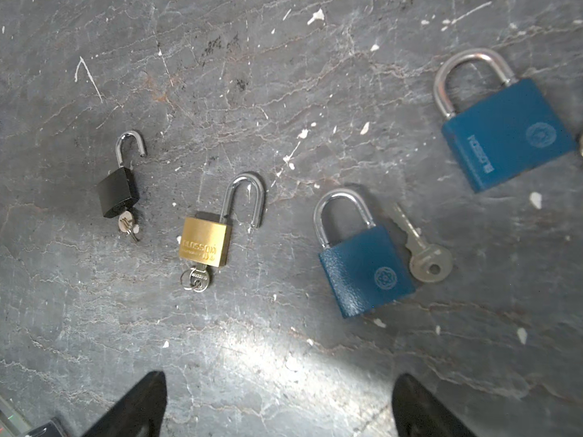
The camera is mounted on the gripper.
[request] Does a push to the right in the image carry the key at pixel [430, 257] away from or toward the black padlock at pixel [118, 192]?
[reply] away from
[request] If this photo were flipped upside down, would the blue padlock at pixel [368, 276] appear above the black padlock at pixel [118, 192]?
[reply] yes
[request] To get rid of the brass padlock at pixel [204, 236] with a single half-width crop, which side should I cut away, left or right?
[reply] left
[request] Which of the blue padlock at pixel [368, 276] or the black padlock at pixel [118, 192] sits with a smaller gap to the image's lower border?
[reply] the blue padlock
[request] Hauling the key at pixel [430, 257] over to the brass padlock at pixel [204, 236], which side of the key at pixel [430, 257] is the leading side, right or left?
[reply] left
